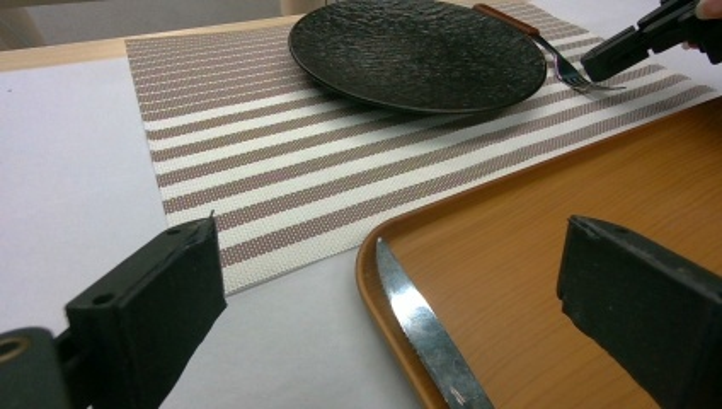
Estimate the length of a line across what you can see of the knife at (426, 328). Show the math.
Physical span: about 1.5 cm
Opposite edges: (409, 340), (438, 321)
Apparent span = sqrt((438 - 409)^2 + (340 - 321)^2) = 35 px
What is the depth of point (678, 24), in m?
0.256
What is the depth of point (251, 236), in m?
0.185
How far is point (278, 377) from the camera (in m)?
0.139
